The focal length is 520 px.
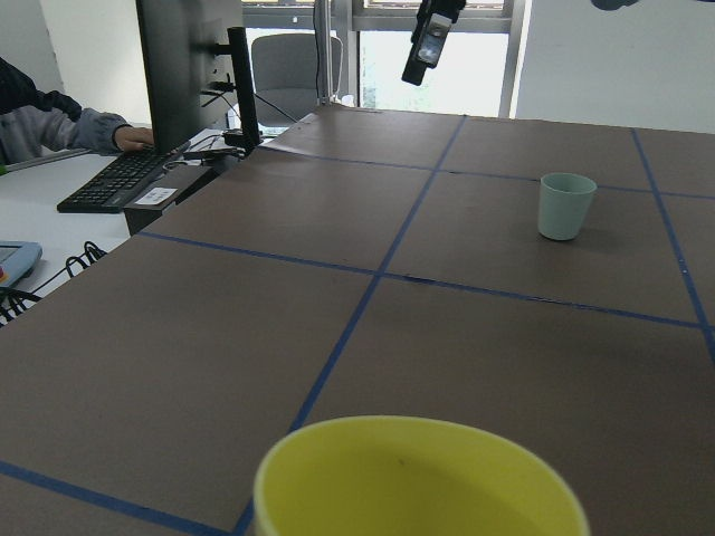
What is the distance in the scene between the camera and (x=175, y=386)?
1.750 ft

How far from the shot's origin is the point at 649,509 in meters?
0.416

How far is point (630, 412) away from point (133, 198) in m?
1.031

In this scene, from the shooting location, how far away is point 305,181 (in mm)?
980

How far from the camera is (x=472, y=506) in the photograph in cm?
14.3

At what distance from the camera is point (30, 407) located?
51.0 cm

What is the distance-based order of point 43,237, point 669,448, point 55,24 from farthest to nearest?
point 55,24 > point 43,237 > point 669,448

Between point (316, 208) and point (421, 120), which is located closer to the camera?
point (316, 208)

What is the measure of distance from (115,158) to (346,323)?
42.21 inches

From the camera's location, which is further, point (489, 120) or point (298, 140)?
point (489, 120)

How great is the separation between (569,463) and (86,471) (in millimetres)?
420

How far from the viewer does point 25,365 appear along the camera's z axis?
0.559 m

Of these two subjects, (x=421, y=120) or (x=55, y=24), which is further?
(x=55, y=24)

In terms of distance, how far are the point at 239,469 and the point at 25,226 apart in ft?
2.900

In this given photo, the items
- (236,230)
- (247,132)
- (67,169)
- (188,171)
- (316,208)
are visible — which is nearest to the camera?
(236,230)

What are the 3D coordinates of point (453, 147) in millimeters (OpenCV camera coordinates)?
(207, -265, 1126)

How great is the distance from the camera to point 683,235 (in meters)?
0.797

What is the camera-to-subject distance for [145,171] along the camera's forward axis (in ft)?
4.146

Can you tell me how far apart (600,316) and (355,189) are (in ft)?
1.586

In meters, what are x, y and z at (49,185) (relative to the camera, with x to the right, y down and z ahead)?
(-0.741, -0.203, 1.245)

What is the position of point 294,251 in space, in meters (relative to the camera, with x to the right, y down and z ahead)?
(-0.093, -0.027, 0.763)

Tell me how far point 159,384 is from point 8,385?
6.16 inches

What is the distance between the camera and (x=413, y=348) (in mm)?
581
